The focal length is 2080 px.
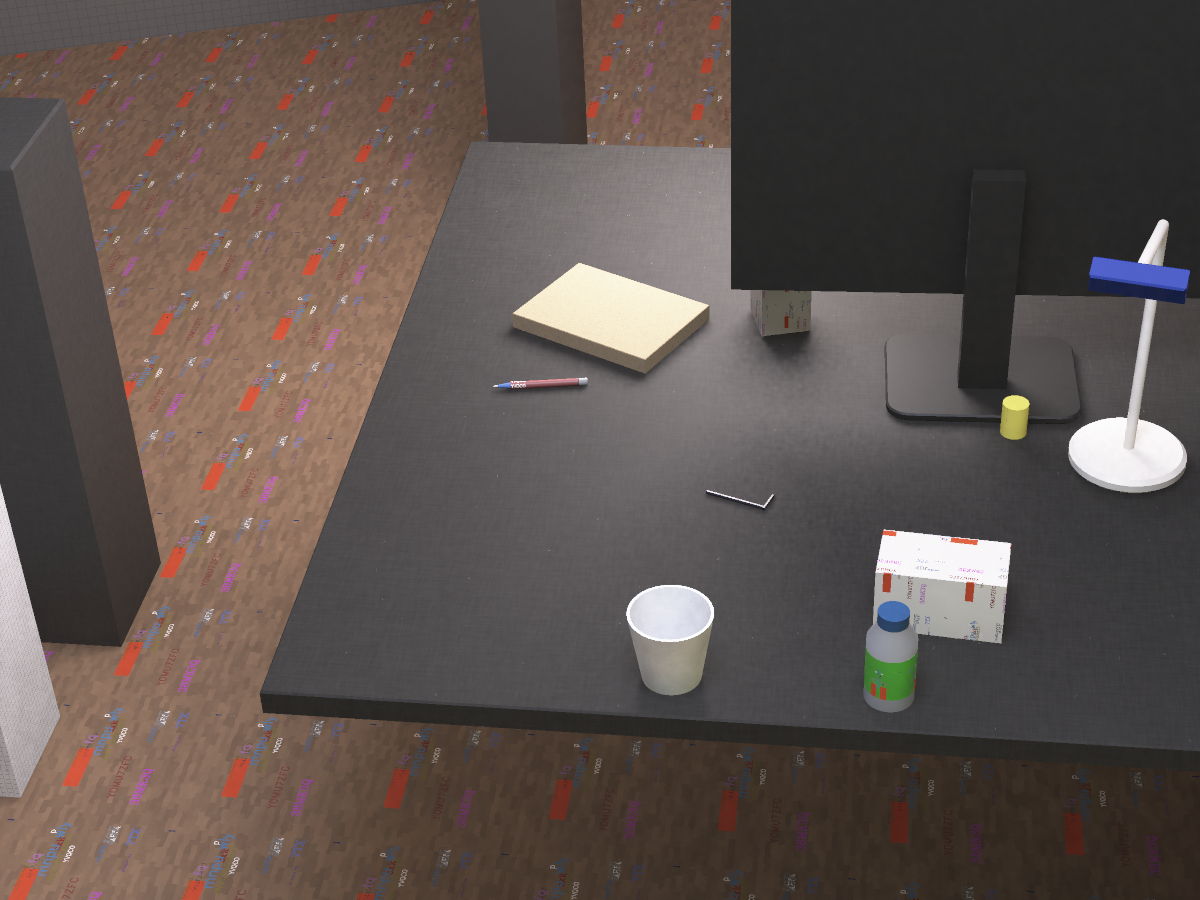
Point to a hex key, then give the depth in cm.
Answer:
(742, 501), 224.5 cm

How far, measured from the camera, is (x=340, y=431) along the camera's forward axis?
3.624 metres

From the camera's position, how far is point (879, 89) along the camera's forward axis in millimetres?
2211

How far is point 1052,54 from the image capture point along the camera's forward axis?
7.113ft

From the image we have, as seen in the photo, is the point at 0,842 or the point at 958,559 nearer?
the point at 958,559

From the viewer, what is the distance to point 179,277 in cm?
407.0

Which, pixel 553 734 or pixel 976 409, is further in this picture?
pixel 553 734

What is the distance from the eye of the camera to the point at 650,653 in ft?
6.462

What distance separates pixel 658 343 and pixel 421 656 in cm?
58.0

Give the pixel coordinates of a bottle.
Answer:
(891, 659)

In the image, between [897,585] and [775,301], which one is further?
[775,301]

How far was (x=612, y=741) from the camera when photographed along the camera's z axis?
2973mm

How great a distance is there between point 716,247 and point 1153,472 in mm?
697

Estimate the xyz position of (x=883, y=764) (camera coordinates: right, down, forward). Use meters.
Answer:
(0.398, 0.441, 2.916)

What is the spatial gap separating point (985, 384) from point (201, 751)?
1.286 meters

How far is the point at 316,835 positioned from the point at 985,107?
1.356 metres

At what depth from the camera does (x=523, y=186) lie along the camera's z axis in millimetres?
2841

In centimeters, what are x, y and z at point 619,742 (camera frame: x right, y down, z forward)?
(2.8, 41.8, 297.1)

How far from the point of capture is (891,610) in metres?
1.934
